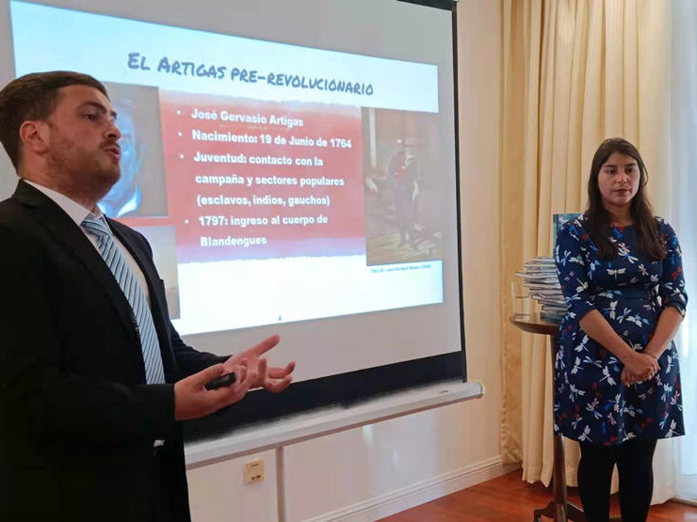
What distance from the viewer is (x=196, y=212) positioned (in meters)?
1.66

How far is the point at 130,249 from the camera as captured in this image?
1.27m

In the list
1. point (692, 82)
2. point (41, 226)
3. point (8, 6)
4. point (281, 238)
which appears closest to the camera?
point (41, 226)

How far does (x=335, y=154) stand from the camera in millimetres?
1900

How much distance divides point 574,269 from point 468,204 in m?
1.01

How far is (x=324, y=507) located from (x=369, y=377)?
35.4 inches

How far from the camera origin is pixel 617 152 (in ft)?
6.87

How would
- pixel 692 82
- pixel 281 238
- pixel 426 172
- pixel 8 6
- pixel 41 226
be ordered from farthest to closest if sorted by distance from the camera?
pixel 692 82, pixel 426 172, pixel 281 238, pixel 8 6, pixel 41 226

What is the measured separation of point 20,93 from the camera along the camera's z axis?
113cm

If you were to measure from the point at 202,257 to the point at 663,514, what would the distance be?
2.29m

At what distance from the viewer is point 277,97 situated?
5.81 ft

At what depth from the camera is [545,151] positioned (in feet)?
9.57

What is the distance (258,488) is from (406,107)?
5.01 feet

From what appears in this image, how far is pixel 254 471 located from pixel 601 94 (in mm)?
2205

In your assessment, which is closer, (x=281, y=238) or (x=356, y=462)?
(x=281, y=238)

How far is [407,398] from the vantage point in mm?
2040

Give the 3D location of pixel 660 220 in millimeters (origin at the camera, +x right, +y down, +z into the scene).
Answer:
(1099, -143, 2142)

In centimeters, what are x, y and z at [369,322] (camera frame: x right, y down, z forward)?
(7, 20, 198)

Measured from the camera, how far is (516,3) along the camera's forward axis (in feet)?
10.1

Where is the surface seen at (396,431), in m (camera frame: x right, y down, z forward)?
(0.22, 0.78, 2.81)

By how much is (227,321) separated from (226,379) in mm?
629

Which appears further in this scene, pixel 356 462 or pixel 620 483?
pixel 356 462

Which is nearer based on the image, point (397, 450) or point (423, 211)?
point (423, 211)
